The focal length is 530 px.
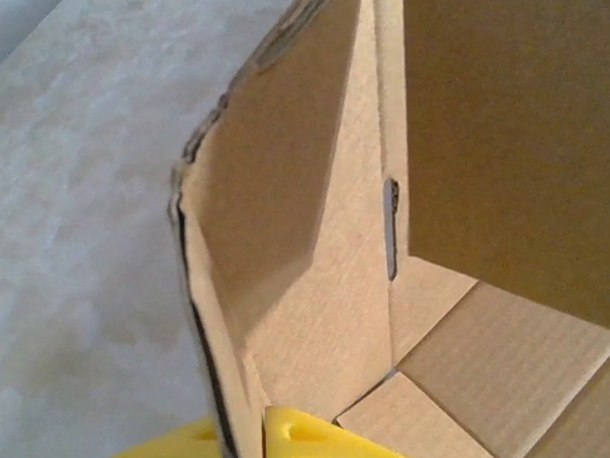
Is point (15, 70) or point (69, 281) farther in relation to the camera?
point (15, 70)

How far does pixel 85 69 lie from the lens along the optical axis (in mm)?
363

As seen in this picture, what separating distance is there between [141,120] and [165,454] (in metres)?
0.28

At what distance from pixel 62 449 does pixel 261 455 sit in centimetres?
18.0

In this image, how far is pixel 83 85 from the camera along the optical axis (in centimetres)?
35.2

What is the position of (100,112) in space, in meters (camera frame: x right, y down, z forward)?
(-0.132, -0.076, 0.332)

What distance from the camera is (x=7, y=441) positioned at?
0.713ft

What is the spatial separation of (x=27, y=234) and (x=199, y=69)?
0.480 feet

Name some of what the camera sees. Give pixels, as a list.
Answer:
- paper box [332, 186]

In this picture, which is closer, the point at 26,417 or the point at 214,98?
the point at 26,417

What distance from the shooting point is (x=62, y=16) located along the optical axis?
0.41 metres

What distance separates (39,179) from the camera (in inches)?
12.11

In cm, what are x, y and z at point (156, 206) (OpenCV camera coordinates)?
(-7.9, -1.2, 27.7)

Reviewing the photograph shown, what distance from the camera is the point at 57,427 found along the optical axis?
216 mm

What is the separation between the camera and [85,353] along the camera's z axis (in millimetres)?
234

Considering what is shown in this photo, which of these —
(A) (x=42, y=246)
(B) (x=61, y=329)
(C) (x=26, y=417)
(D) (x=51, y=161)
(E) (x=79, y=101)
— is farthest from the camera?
(E) (x=79, y=101)

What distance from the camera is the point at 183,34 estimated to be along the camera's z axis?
1.181 feet

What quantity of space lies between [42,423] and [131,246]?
9.3 cm
